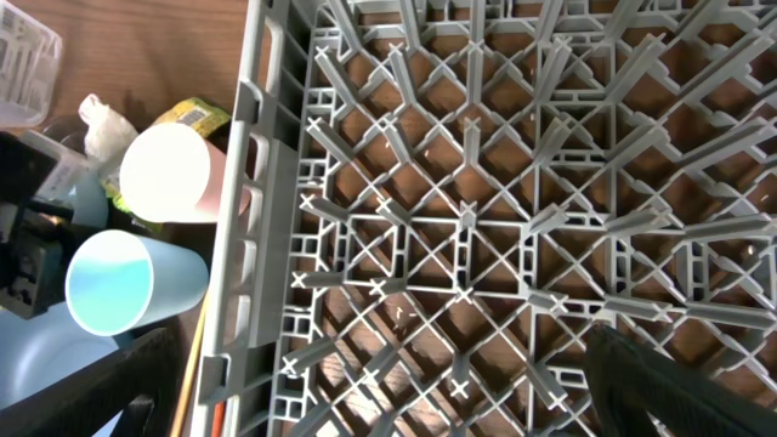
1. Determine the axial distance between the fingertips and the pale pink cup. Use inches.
8 in.
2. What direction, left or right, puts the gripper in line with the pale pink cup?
Easy: left.
